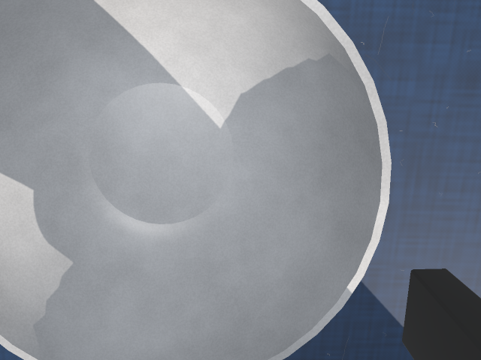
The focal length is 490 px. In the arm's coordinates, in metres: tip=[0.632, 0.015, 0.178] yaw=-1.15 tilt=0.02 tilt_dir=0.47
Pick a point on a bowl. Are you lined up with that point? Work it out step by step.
Bowl: at (147, 175)
Going straight down, the gripper lands at: (175, 162)
Offset right in the picture ≈ -0.012 m
Offset up in the picture ≈ -0.005 m
Picture right, in the arm's axes = (cos(yaw), sin(yaw)) = (cos(-1.15), sin(-1.15)) = (0.408, -0.913)
Picture up, in the arm's axes = (-sin(yaw), cos(yaw)) = (0.913, 0.408)
Move = offset right × picture right + offset up × picture up = -0.012 × (0.408, -0.913) + (-0.005) × (0.913, 0.408) = (-0.009, 0.009) m
New position = tip + move = (0.632, 0.015) + (-0.009, 0.009) = (0.623, 0.024) m
Length of the move = √((-0.009)² + 0.009²) = 0.013 m
Lined up (within 0.02 m)? 0.013 < 0.02, so yes
